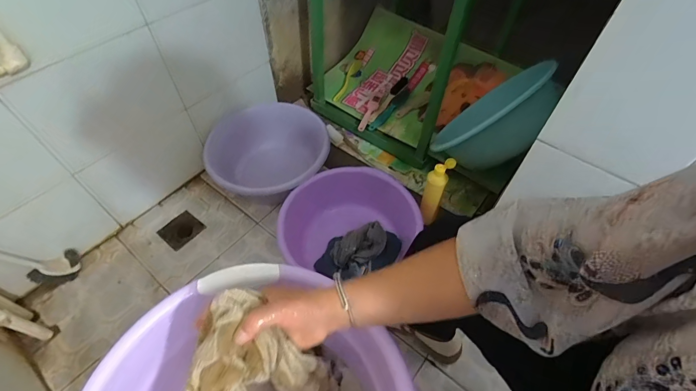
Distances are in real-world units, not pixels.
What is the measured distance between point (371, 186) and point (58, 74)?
0.80 metres

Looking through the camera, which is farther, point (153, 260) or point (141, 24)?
point (153, 260)

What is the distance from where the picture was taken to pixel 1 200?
90.2 cm

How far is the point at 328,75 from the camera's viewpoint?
1.35 metres

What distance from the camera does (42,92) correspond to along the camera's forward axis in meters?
0.82

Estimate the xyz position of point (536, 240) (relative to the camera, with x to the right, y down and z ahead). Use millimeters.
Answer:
(183, 44, 338)

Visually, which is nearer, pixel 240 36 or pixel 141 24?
pixel 141 24

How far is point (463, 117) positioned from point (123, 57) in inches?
38.03

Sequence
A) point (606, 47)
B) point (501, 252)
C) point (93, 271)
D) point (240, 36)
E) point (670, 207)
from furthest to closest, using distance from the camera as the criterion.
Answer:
1. point (240, 36)
2. point (93, 271)
3. point (606, 47)
4. point (501, 252)
5. point (670, 207)

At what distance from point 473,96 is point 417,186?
1.496 feet

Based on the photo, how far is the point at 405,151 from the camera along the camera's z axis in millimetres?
1149

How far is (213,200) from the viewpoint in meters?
1.10

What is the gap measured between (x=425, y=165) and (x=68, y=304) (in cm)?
107.2

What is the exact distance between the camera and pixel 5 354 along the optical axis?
30.02 inches

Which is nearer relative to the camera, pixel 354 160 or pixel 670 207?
pixel 670 207

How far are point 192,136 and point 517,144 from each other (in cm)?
93.6

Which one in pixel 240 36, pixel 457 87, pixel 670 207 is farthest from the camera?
pixel 457 87

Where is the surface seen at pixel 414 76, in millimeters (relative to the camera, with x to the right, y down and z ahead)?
(254, -450, 1325)

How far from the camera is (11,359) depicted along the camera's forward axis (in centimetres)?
77.1

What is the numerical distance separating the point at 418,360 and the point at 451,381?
8.1cm

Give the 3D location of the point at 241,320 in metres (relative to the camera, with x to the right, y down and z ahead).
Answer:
(-0.107, 0.126, 0.350)

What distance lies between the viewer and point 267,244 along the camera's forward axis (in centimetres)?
106.3

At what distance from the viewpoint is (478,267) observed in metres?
0.36
